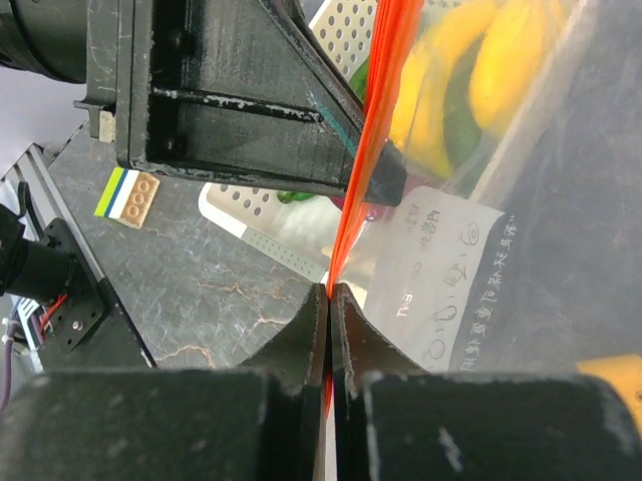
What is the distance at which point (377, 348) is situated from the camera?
0.089m

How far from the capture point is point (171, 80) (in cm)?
13.1

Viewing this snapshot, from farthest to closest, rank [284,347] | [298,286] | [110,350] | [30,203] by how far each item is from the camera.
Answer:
[30,203] > [110,350] > [298,286] > [284,347]

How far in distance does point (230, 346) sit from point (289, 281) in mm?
80

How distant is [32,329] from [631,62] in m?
0.666

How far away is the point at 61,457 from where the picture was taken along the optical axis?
0.031 metres

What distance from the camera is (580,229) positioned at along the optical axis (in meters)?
0.294

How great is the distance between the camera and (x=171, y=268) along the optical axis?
465 mm

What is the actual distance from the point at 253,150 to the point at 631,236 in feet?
0.879

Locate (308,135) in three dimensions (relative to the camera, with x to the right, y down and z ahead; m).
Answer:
(-0.004, -0.033, 0.136)

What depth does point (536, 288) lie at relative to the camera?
294 millimetres

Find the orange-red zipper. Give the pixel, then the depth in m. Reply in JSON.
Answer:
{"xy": [383, 100], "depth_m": 0.131}

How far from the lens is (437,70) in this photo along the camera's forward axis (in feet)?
1.034

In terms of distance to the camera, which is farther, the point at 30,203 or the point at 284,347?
the point at 30,203

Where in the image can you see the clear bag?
(594, 180)

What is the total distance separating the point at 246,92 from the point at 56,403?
4.59 inches

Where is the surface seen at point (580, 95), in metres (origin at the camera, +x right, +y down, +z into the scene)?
(0.202, -0.113, 0.329)

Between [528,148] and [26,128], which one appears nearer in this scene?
[528,148]

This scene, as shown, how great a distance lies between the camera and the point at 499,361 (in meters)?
0.287
